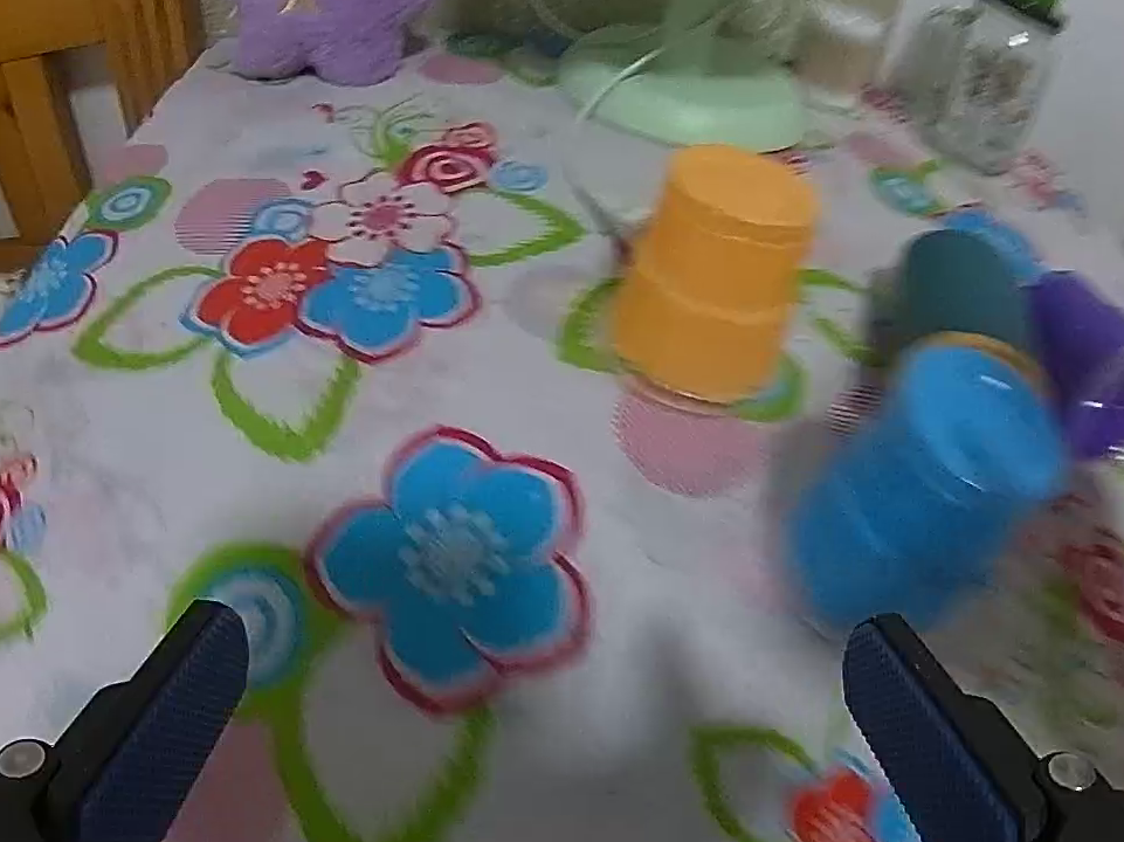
Question: If someone pokes the left side of the orange cup at (710, 289) from the camera's perspective, does it slide closer or farther with respect to the blue cup at (925, 495)? Format: JSON
Answer: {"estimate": "closer"}

Question: Sorting the blue cup at (925, 495) and the orange cup at (710, 289) by pixel row counted from the top, smallest first, which ends up first in the list: the blue cup at (925, 495) or the orange cup at (710, 289)? Format: JSON
Answer: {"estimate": "the orange cup"}

Question: In the camera's view, should the gripper head right or left to get from the orange cup at (710, 289) to the blue cup at (925, 495)? Format: JSON
Answer: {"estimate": "right"}

Question: If y grows downward from the top of the photo, does the blue cup at (925, 495) have a smaller y than the orange cup at (710, 289)? Format: JSON
Answer: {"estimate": "no"}

